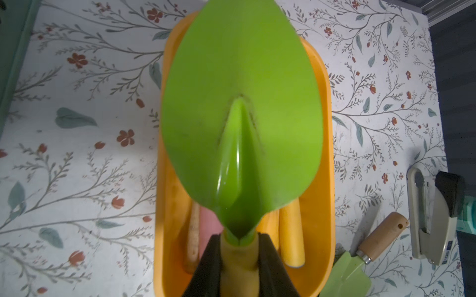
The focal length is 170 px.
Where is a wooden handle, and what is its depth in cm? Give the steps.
Location: (390, 228)
Endpoints: (365, 254), (402, 215)
Size in the image = sqrt((402 - 365)^2 + (254 - 215)^2) = 54 px
Real size: about 7.8 cm
Distance from the camera = focal length * real size / size in the image = 170 * 7.8 / 54 = 24.6 cm
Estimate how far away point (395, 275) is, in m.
0.283
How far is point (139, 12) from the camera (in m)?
0.181
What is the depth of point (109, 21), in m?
0.171
